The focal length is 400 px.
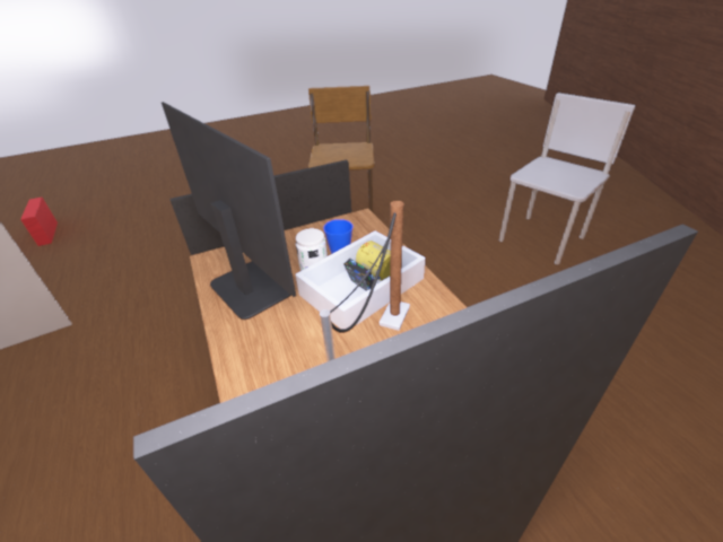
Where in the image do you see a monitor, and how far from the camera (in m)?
(236, 212), 0.939 m

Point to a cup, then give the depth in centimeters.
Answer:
(337, 229), 127.2 centimeters

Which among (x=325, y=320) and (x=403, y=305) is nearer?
(x=325, y=320)

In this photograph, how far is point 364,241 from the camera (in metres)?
1.189

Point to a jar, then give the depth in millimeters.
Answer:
(310, 247), 1095 millimeters

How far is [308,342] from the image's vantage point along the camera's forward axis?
0.976m

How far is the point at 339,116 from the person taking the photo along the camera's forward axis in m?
2.788

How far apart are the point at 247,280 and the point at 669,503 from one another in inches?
63.56

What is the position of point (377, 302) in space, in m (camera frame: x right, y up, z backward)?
(0.043, -0.082, -1.038)

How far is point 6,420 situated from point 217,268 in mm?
1387

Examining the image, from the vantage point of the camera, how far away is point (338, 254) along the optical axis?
1.135 metres

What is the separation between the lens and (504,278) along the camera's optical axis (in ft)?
7.722

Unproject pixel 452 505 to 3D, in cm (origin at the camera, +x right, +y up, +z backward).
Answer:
(16.3, -42.0, -70.8)

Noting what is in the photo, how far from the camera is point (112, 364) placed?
1958mm

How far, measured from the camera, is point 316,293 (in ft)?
3.348

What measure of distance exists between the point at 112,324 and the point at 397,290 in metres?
1.914

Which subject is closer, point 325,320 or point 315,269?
point 325,320

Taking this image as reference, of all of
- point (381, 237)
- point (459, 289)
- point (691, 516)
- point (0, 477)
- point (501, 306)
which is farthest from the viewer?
point (459, 289)

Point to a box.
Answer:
(358, 273)

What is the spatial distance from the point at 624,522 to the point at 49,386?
2439 millimetres

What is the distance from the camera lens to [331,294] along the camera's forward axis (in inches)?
43.69
